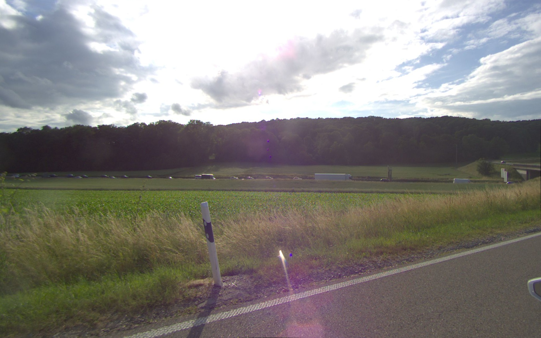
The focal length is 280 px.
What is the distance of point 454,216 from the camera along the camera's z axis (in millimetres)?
9290

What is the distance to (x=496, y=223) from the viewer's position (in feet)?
26.5

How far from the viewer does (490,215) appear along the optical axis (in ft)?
31.0

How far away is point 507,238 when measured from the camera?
6.37 m

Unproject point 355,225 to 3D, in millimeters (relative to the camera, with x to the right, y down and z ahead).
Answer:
(2340, 1476, 7832)

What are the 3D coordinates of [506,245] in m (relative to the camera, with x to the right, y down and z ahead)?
(4.86, 1.49, 5.76)

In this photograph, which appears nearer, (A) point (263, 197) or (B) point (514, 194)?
(B) point (514, 194)

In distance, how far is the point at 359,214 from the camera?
8836 mm

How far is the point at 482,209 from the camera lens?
10.3 metres

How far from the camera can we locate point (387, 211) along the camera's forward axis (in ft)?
27.5

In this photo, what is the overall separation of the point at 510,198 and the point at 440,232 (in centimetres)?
853

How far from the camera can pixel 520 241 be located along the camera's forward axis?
6.19 m

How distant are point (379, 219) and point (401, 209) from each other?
3.33 ft

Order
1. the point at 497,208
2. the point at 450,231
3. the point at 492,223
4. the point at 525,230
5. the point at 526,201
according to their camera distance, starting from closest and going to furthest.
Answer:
the point at 450,231 → the point at 525,230 → the point at 492,223 → the point at 497,208 → the point at 526,201

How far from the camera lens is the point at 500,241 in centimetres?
607

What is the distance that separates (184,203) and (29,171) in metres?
16.1

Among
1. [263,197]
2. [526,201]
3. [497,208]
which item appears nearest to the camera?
[497,208]

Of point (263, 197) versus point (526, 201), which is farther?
point (263, 197)

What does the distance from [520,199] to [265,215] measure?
38.1ft

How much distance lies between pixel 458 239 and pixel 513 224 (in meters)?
3.38

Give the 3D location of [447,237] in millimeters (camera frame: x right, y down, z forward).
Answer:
(4042, 1461, 6395)

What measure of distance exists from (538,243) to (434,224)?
2.15 m

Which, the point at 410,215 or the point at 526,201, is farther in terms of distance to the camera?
the point at 526,201
